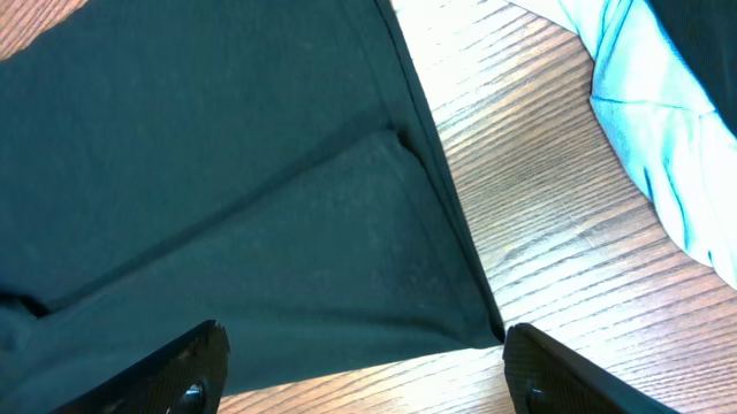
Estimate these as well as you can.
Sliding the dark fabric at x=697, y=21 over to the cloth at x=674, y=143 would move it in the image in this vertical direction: down.
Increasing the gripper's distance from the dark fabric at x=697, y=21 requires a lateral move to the left.
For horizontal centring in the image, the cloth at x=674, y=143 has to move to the left.
